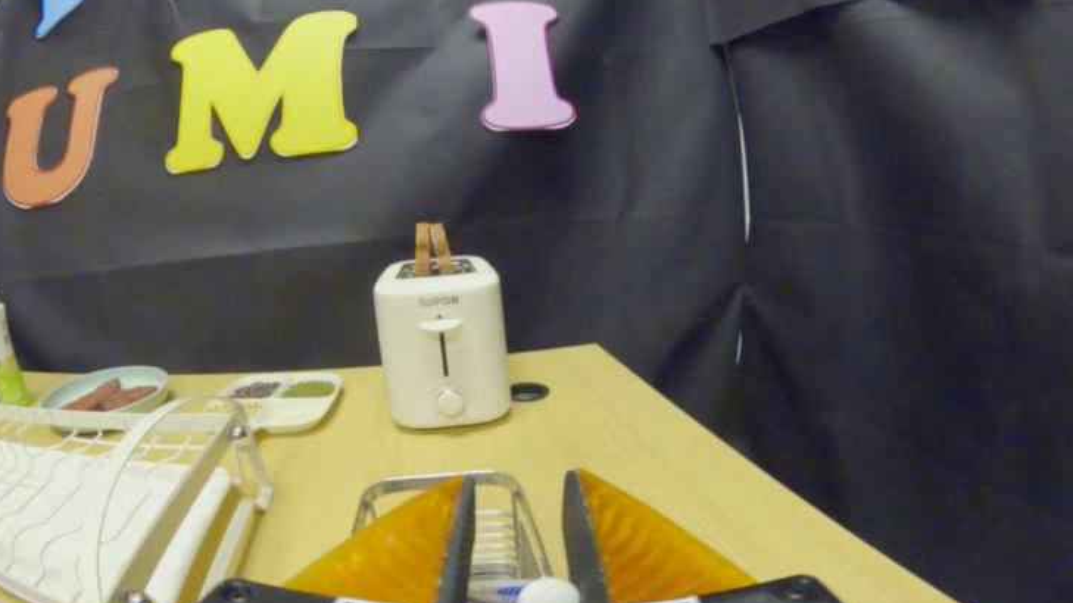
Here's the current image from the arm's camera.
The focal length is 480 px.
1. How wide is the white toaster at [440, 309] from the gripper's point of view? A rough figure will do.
About 12 centimetres across.
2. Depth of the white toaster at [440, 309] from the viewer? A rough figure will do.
Its depth is about 43 centimetres.
